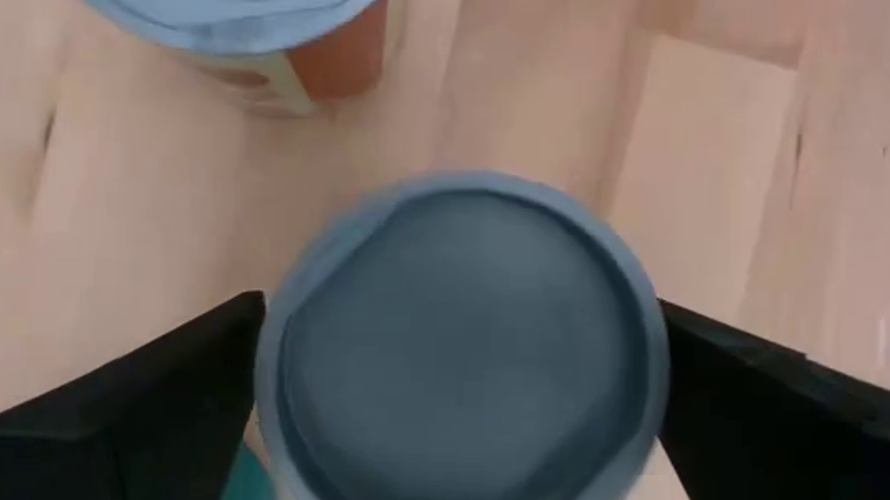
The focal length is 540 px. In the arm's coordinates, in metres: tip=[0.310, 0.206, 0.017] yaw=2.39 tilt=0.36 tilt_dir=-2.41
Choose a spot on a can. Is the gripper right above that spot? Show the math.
Can: at (469, 339)
Going straight down, the gripper lands at: (450, 311)
Error right in the picture ≈ 0.000 m
Error up in the picture ≈ 0.000 m
Picture right, in the arm's axes = (cos(yaw), sin(yaw)) = (cos(2.39), sin(2.39)) = (-0.731, 0.683)
Picture up, in the arm's axes = (-sin(yaw), cos(yaw)) = (-0.683, -0.731)
Move = error right × picture right + error up × picture up = 0.000 × (-0.731, 0.683) + 0.000 × (-0.683, -0.731) = (0.000, 0.000) m
Target = tip + move = (0.310, 0.206) + (0.000, 0.000) = (0.310, 0.206) m
Distance to move = √(0.000² + 0.000²) = 0.000 m
Lined up (within 0.02 m)? 0.000 < 0.02, so yes
